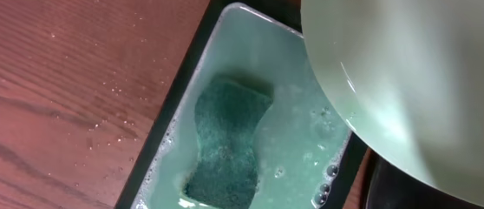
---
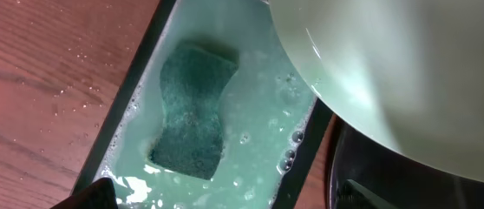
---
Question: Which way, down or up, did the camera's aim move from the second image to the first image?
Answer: up

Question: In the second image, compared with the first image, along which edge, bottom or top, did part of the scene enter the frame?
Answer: bottom

